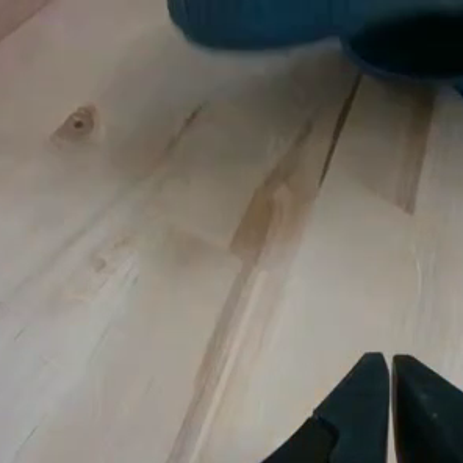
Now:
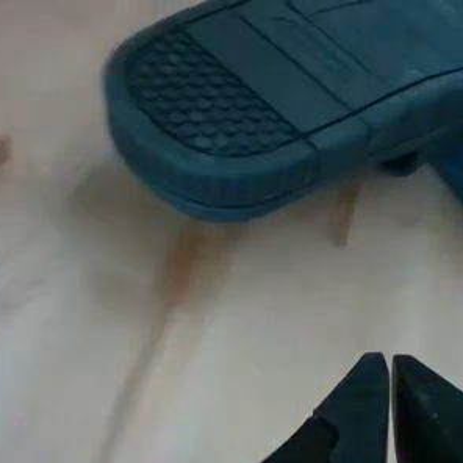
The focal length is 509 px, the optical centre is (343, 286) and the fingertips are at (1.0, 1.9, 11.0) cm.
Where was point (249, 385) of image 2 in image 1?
[327, 346]
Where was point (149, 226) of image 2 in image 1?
[227, 188]
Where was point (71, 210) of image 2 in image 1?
[156, 173]
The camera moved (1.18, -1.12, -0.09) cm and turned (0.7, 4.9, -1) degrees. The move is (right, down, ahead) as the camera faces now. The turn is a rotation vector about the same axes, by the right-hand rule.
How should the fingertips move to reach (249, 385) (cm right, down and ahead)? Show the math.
Same point in image 1: (327, 346)
Lens distortion: small
With the camera's turn undone = (327, 346) rotated by (-0.7, -4.9, 1) degrees = (282, 352)
Shift in x = 282 - 249 = 33 px
Pixels from centre = 282 - 343 = -61 px
Depth = (focal length · move right - pixels from centre · move ahead) / shift = (509 · 1.18 - (-61) · (-0.09)) / 33 = (600.62 - 5.49) / 33 = 595.13 / 33 = 18.0 cm
Right of the camera = (x - centre x) · depth / focal length = (249 - 343) · 18.0 / 509 = -3.3 cm
Down from the camera = (y - centre y) · depth / focal length = (385 - 286) · 18.0 / 509 = 3.5 cm
Offset = (right, down, depth) - fingertips = (-3.3, 3.5, 18.0) - (1.0, 1.9, 11.0) = (-4.3, 1.6, 7.0) cm
Between the fingers? no
